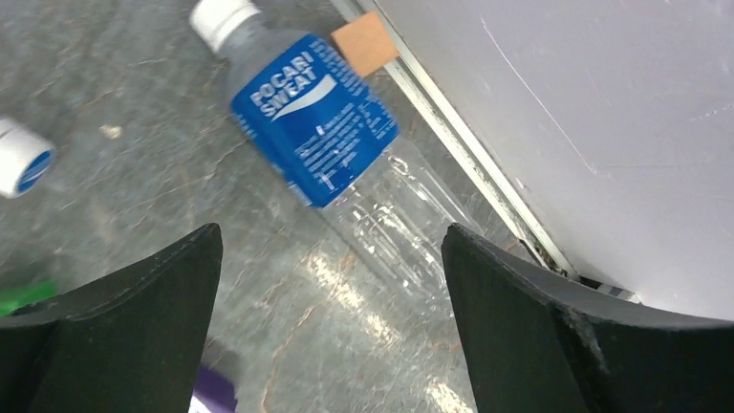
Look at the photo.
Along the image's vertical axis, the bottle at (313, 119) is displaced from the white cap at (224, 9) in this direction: down.
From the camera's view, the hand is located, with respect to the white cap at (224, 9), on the right.
